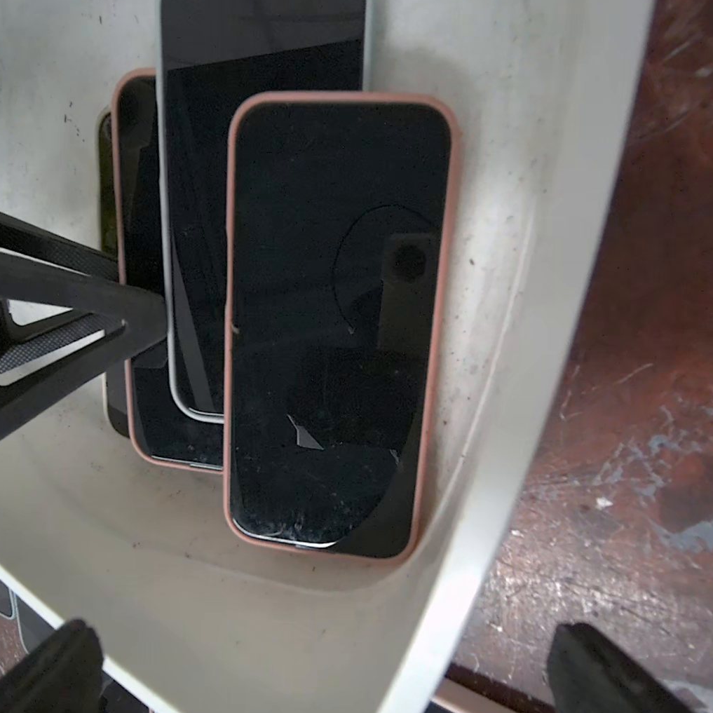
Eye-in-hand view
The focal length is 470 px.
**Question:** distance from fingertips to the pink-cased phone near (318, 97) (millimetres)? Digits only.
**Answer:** 140

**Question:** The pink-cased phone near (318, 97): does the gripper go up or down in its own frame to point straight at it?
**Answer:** up

